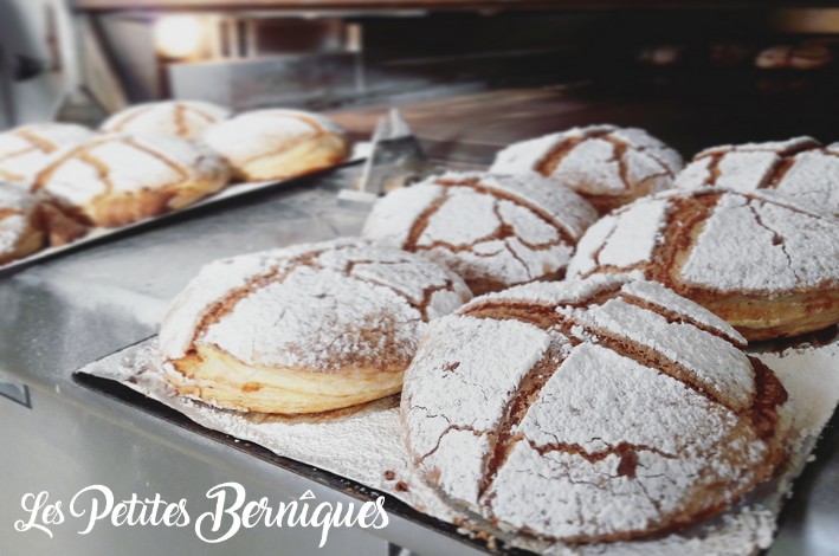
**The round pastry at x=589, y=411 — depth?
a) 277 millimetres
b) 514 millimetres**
b

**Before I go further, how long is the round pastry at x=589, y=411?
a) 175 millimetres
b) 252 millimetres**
a

